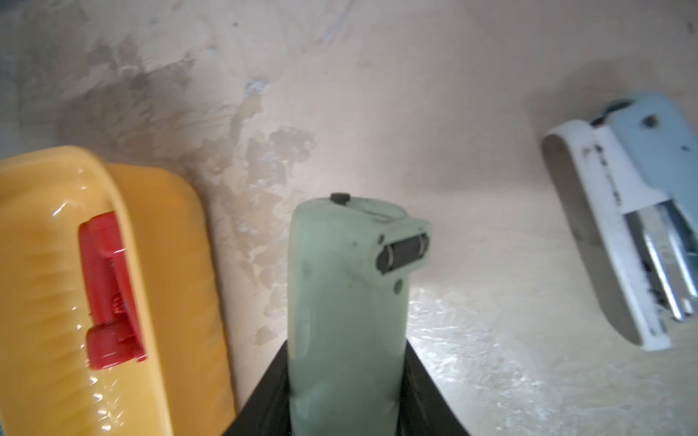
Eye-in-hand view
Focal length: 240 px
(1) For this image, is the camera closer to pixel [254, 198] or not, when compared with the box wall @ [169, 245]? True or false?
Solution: false
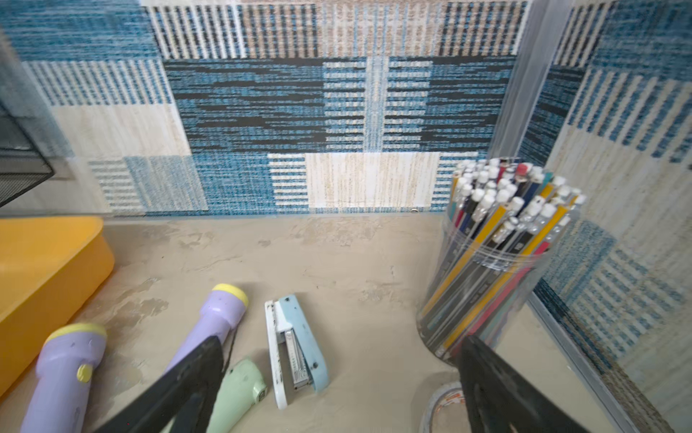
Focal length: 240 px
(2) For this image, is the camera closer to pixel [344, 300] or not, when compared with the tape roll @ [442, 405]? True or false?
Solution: false
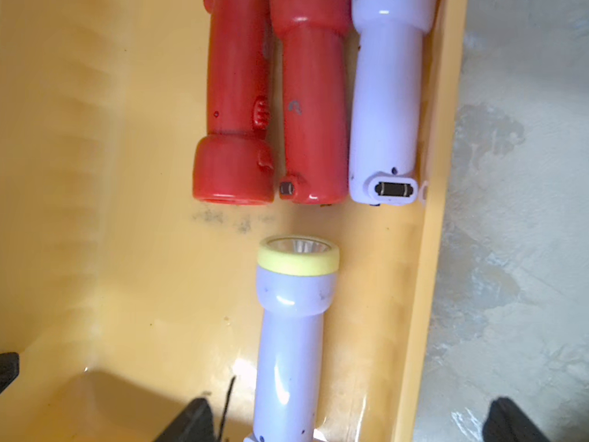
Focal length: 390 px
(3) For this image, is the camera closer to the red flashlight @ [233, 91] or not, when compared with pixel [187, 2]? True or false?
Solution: true
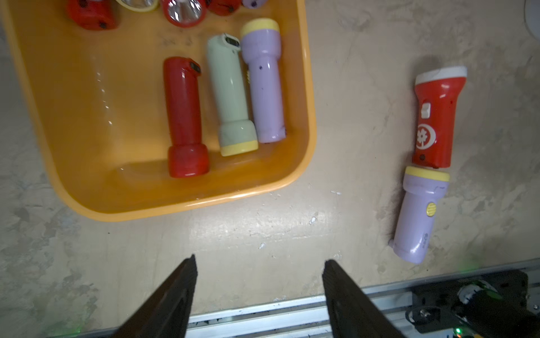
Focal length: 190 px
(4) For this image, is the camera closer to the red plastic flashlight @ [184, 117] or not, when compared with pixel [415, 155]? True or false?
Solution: true
